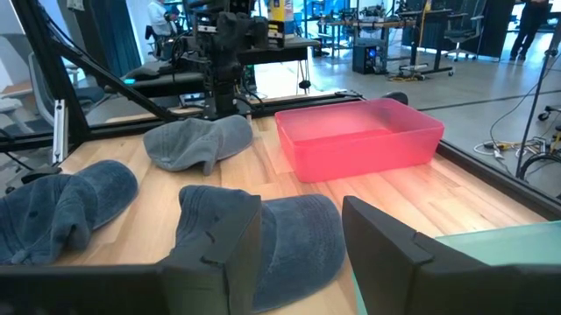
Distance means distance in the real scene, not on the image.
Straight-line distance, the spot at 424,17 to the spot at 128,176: 4.15 m.
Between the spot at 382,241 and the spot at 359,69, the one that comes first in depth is the spot at 382,241.
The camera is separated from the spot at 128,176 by 0.46 m.
